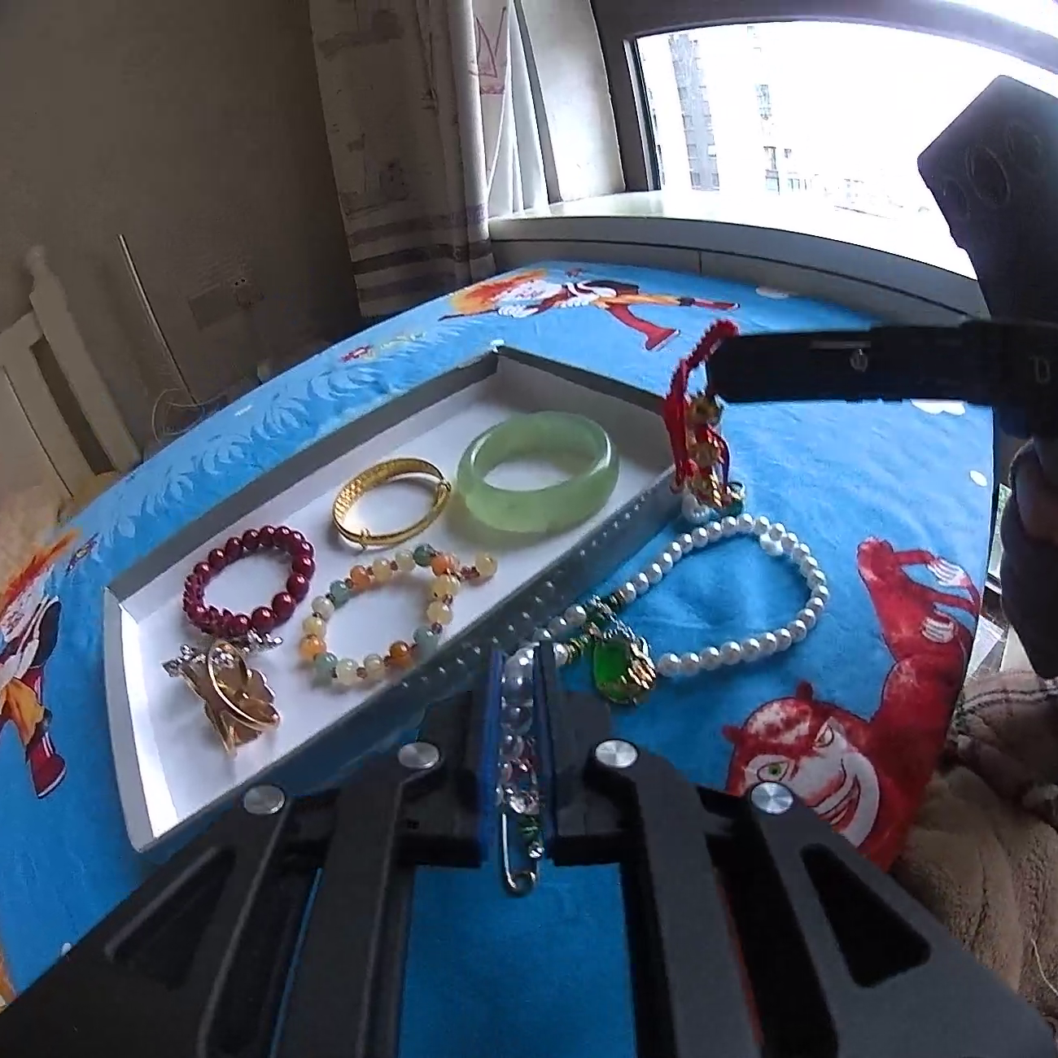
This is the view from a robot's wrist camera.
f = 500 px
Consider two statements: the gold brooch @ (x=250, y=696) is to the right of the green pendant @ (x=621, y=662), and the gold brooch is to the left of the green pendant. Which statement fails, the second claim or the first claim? The first claim.
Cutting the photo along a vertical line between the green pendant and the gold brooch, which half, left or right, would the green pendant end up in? Right.
